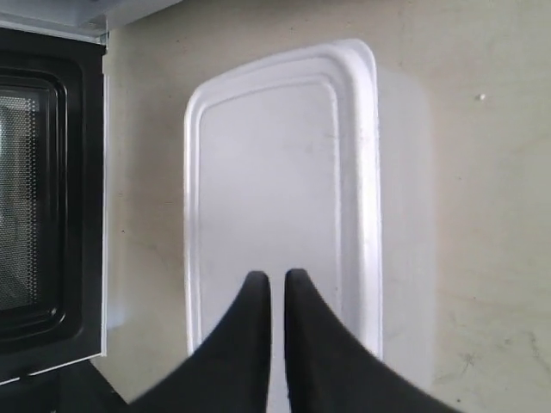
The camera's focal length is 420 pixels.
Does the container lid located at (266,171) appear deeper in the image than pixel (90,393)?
no

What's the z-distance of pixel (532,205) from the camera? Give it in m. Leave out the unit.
0.177

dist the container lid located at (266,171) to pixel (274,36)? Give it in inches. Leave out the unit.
5.0

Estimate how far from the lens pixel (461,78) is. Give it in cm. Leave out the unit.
19.8

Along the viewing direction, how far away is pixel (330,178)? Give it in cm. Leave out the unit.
17.8

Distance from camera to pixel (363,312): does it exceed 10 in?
no

